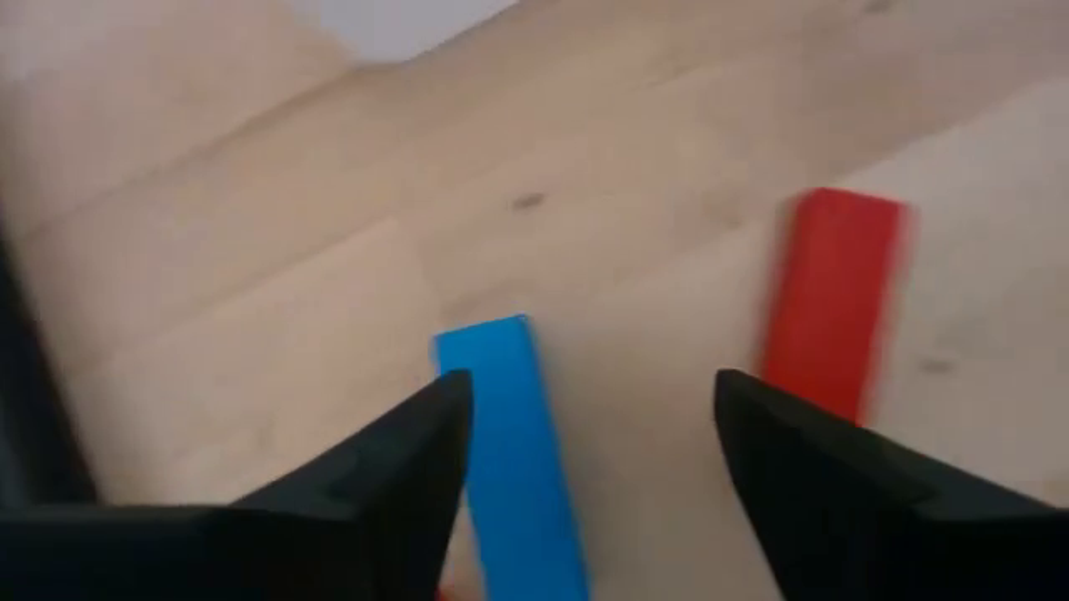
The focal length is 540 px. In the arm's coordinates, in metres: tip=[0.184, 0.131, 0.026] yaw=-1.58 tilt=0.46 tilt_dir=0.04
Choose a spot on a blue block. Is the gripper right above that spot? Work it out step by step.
Blue block: at (518, 489)
Spot straight below the gripper: (580, 391)
Offset right in the image ≈ -0.016 m
Offset up in the image ≈ -0.023 m
Image right, in the arm's axes = (cos(yaw), sin(yaw)) = (cos(-1.58), sin(-1.58)) = (-0.009, -1.000)
Image up, in the arm's axes = (-sin(yaw), cos(yaw)) = (1.000, -0.009)
Move = offset right · image right + offset up · image up = -0.016 · (-0.009, -1.000) + (-0.023) · (1.000, -0.009) = (-0.023, 0.016) m
Goal = tip + move = (0.184, 0.131) + (-0.023, 0.016) = (0.161, 0.147) m
Length of the move = √((-0.023)² + 0.016²) = 0.028 m
Lined up (within 0.02 m)? 0.028 ≥ 0.02, so no
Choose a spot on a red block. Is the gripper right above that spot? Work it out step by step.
Red block: at (847, 226)
Spot straight below the gripper: (580, 391)
Offset right in the image ≈ 0.065 m
Offset up in the image ≈ 0.042 m
Image right, in the arm's axes = (cos(yaw), sin(yaw)) = (cos(-1.58), sin(-1.58)) = (-0.009, -1.000)
Image up, in the arm's axes = (-sin(yaw), cos(yaw)) = (1.000, -0.009)
Move = offset right · image right + offset up · image up = 0.065 · (-0.009, -1.000) + 0.042 · (1.000, -0.009) = (0.041, -0.065) m
Goal = tip + move = (0.184, 0.131) + (0.041, -0.065) = (0.225, 0.066) m
Length of the move = √(0.041² + (-0.065)²) = 0.077 m
Lined up (within 0.02 m)? 0.077 ≥ 0.02, so no
